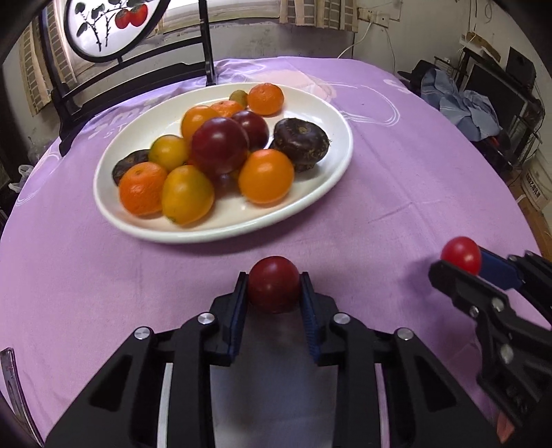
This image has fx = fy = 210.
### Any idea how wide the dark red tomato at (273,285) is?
Approximately 1.1 inches.

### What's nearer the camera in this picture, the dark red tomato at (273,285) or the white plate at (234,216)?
The dark red tomato is closest.

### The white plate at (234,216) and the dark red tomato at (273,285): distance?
Close to 2.6 inches.

